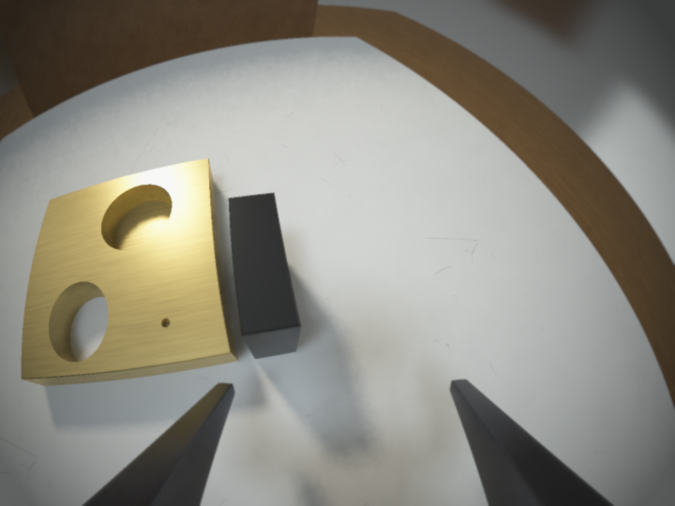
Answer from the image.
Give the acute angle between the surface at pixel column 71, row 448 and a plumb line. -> 90 degrees
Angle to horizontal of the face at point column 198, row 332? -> 0 degrees
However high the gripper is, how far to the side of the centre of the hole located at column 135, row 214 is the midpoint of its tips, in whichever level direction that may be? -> 0.150 metres
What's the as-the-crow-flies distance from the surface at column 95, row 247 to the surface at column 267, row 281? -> 0.117 metres
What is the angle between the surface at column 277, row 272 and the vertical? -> 90 degrees
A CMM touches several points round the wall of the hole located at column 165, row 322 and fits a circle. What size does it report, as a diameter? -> 0.005 metres
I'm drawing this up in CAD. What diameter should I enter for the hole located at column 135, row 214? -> 0.051 metres
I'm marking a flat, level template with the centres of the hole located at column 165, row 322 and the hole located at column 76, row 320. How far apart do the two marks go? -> 0.057 metres
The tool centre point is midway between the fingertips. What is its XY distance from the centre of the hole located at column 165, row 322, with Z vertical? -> 0.084 metres
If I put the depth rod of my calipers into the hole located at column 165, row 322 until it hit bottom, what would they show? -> 0.005 metres
